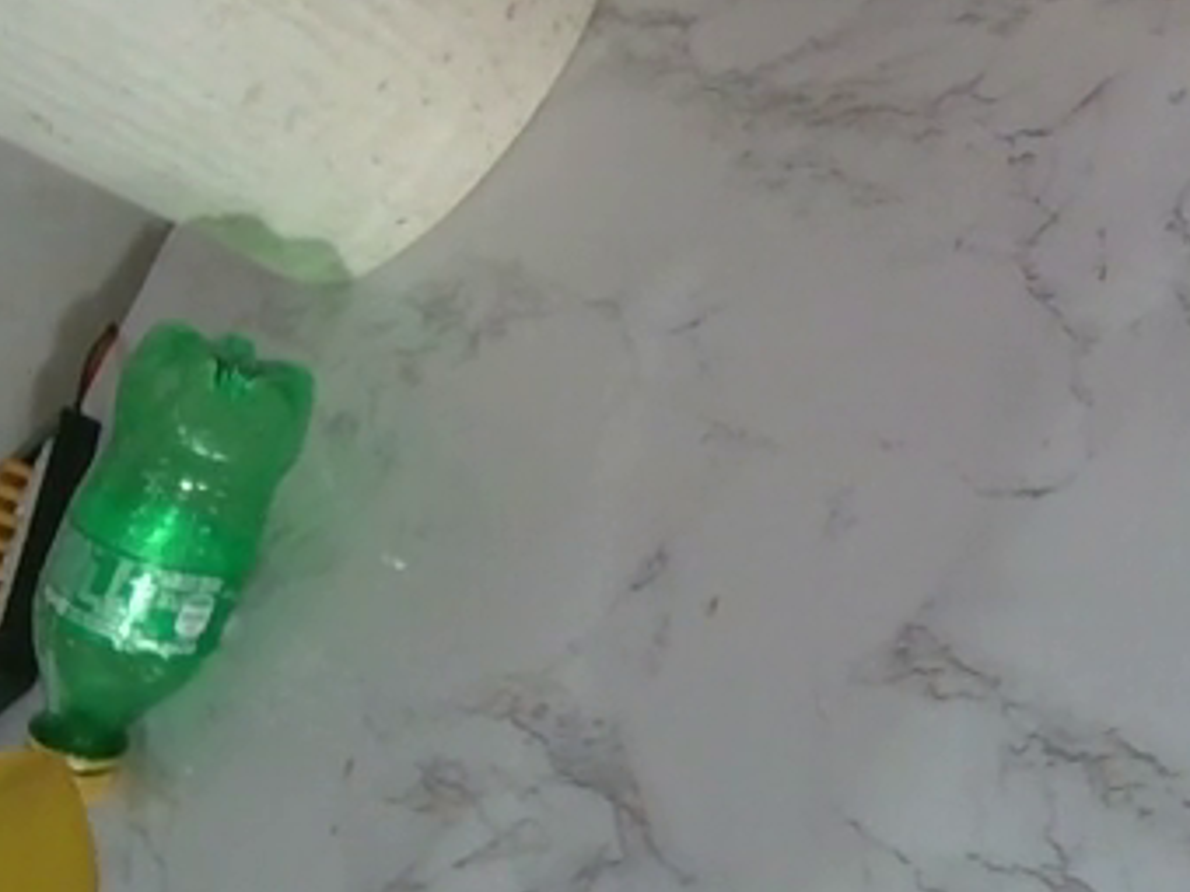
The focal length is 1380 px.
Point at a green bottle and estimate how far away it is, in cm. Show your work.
Pixel: (155, 550)
Edge pixels: (69, 516), (240, 587)
Apparent size = sqrt((240 - 69)^2 + (587 - 516)^2) = 185 px
True size ≈ 5.7 cm
Distance = focal length * true size / apparent size = 1380 * 5.7 / 185 = 42.5 cm
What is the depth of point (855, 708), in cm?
27.5
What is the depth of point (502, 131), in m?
0.50
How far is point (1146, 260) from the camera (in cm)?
28.1
